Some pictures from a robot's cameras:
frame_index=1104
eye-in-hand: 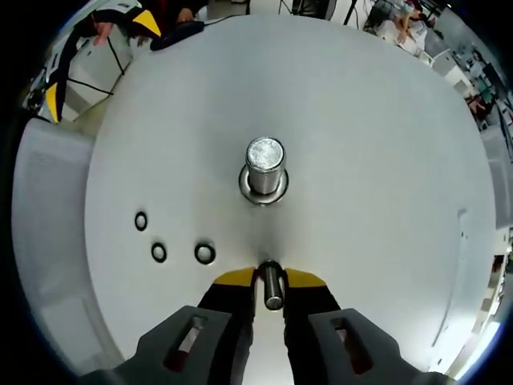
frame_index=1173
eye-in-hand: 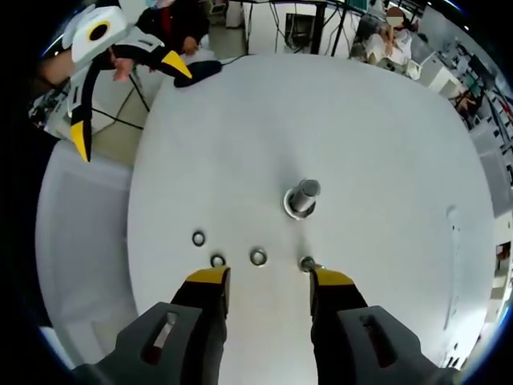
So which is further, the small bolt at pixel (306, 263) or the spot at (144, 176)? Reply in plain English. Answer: Farther: the spot at (144, 176)
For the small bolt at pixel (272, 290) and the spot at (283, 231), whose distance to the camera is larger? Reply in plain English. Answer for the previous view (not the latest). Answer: The spot at (283, 231), I'd say.
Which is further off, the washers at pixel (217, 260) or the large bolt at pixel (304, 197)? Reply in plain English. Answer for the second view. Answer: The washers are further.
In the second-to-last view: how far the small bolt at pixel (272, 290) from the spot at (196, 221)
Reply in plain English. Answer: About 8.6 centimetres, straight-line.
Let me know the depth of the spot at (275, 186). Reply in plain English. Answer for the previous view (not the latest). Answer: Roughly 11.0 centimetres from the viewpoint.
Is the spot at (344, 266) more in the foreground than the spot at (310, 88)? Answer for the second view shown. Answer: Yes.
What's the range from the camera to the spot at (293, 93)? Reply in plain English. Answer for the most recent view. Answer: Estimated at 26.0 centimetres.
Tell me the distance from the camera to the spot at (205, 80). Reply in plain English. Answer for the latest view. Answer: It's roughly 28.4 centimetres from the lens.
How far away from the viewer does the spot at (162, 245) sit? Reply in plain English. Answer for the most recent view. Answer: The depth is 19.0 centimetres.
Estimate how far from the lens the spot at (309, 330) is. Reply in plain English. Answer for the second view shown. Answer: It's roughly 15.2 centimetres from the lens.
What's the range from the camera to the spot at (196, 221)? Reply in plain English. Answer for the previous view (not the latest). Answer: It's about 13.5 centimetres away.
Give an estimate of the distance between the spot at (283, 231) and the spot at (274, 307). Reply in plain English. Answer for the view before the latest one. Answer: 6.9 centimetres
